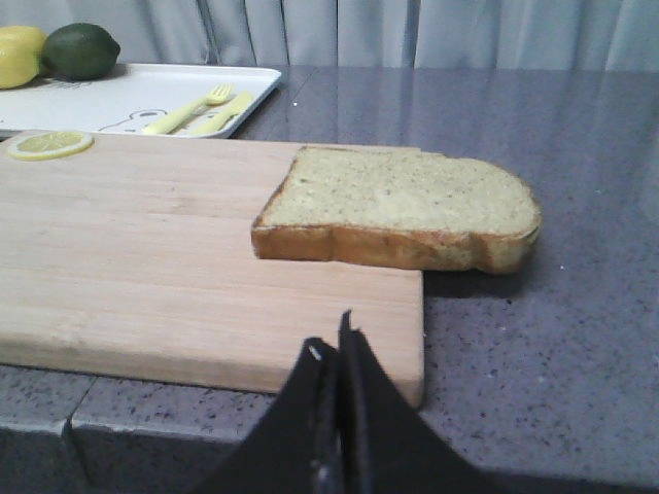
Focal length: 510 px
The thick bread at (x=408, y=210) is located 157 mm from the end effector's fingertips.
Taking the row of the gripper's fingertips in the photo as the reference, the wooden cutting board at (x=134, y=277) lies above it.
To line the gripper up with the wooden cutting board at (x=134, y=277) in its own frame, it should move 95 mm left and 33 mm down.
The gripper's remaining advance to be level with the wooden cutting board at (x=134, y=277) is 122 mm.
